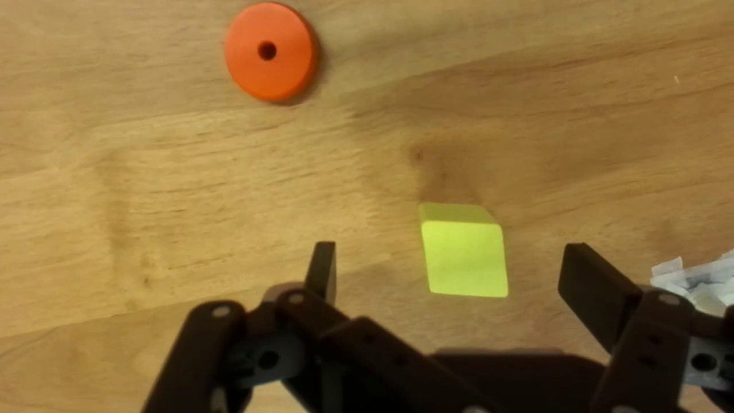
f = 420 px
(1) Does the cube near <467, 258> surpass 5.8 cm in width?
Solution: No
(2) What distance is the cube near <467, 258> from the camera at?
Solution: 15.2 cm
